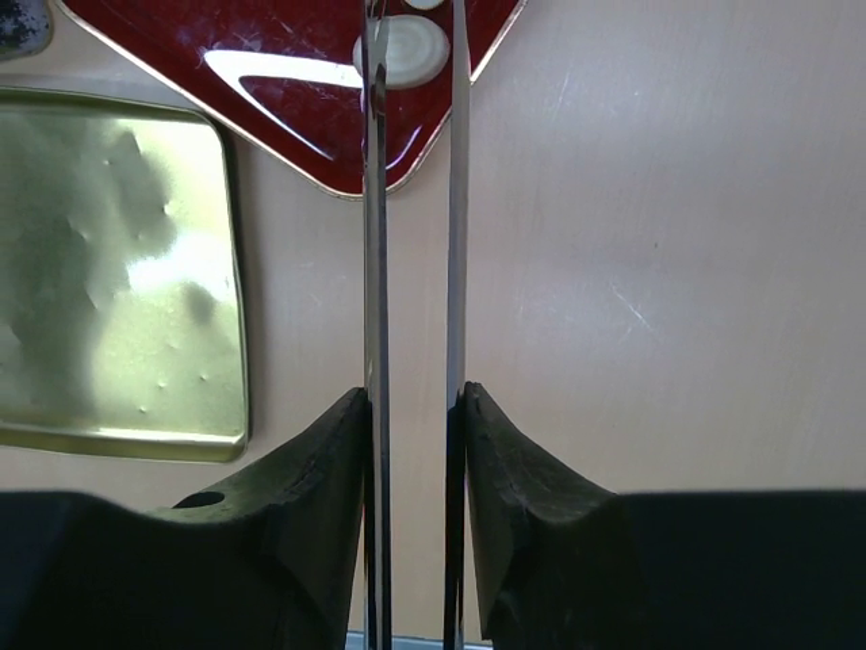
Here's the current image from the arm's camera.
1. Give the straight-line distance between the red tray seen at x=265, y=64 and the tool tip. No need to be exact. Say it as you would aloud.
Sixteen centimetres.
